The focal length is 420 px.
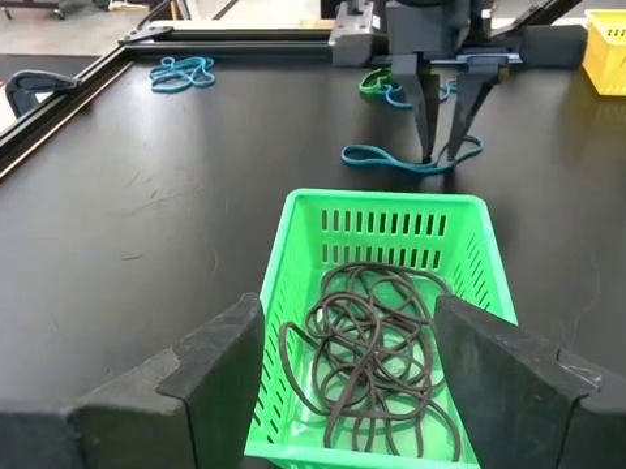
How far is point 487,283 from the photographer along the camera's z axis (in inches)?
8.03

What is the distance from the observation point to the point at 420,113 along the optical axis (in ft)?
1.11

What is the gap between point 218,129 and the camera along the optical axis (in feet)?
1.43

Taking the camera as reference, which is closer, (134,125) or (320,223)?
(320,223)

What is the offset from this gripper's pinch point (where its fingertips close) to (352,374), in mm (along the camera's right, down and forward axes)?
(10, 49, 99)

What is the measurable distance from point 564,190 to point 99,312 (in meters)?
0.35

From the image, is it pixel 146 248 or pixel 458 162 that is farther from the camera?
pixel 458 162

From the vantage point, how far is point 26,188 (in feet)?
1.22

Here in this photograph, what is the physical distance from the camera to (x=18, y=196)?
365 mm

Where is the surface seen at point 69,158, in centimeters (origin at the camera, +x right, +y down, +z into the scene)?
(-23.6, -7.4, 40.8)

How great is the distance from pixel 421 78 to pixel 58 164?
0.34 meters

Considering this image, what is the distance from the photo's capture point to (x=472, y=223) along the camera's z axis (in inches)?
9.31

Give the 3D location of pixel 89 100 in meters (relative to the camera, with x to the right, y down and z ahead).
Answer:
(-0.268, -0.160, 0.504)

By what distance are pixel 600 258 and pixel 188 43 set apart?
22.30 inches

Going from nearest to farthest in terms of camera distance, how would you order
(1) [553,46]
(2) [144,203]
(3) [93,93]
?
(1) [553,46], (2) [144,203], (3) [93,93]

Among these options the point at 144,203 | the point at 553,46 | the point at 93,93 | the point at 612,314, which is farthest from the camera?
the point at 93,93

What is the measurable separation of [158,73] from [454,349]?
560 mm

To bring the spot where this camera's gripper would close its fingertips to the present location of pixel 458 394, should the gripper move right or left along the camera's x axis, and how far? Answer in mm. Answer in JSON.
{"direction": "right", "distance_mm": 21}

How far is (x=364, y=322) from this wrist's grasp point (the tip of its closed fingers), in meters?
0.13

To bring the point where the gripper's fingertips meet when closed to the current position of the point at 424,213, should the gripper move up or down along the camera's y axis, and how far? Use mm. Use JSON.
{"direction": "up", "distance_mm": 33}

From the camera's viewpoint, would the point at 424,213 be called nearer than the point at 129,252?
Yes

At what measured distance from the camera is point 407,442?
19.4 cm

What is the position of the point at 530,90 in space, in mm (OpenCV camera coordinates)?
(238, -158, 462)

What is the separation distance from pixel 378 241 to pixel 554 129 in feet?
0.84

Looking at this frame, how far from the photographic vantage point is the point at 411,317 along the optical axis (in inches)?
9.25

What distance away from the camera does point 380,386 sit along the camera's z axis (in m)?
0.21

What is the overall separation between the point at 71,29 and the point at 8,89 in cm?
375.6
